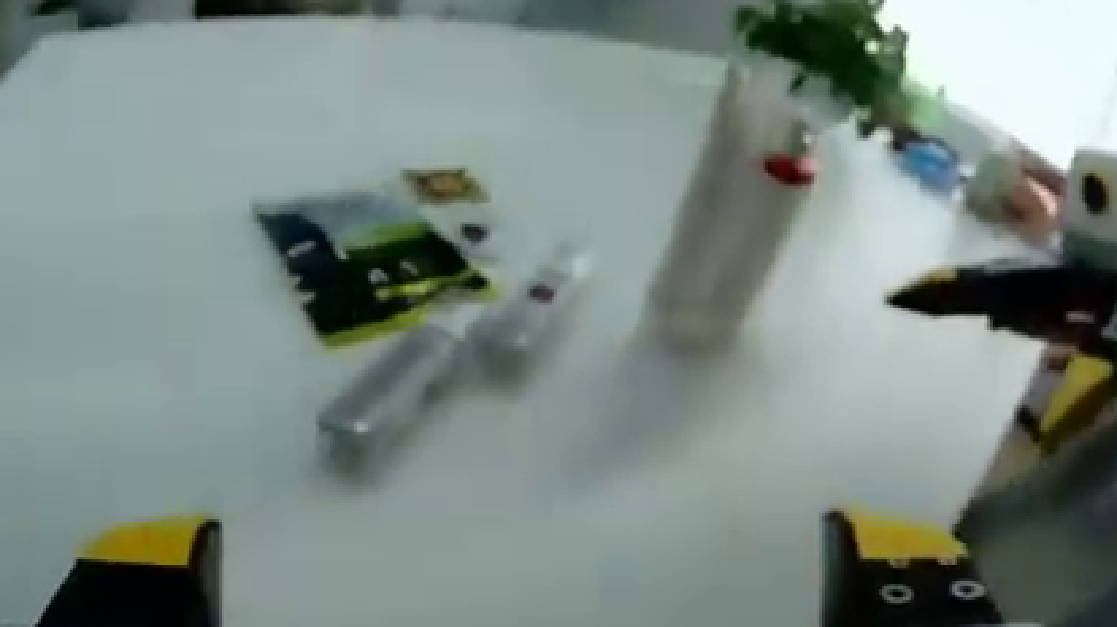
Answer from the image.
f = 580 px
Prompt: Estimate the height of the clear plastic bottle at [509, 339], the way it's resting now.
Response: It stands 29 mm high.

